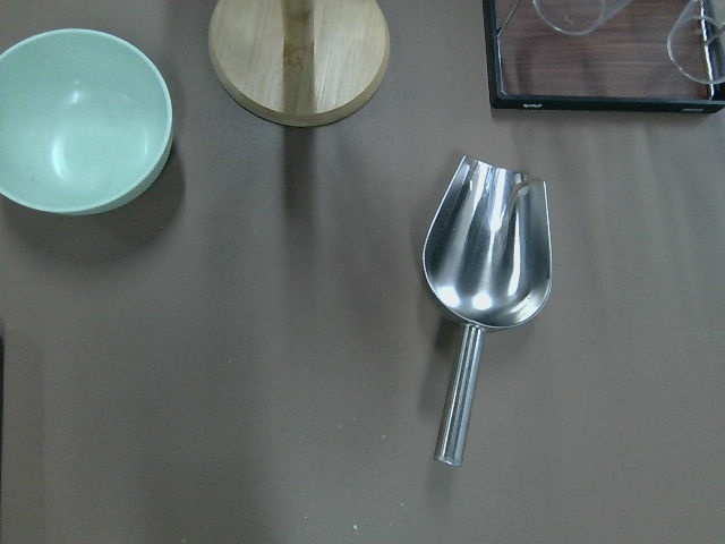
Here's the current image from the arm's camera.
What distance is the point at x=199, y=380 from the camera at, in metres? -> The camera is 0.383 metres from the point at x=199, y=380.
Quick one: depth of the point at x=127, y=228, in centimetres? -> About 40.0 centimetres.
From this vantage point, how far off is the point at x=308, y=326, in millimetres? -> The camera is 398 millimetres from the point at x=308, y=326.
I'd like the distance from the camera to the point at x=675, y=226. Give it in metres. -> Approximately 0.442 metres.
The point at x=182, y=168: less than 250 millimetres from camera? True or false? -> False
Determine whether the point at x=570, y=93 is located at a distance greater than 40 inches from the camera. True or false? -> False
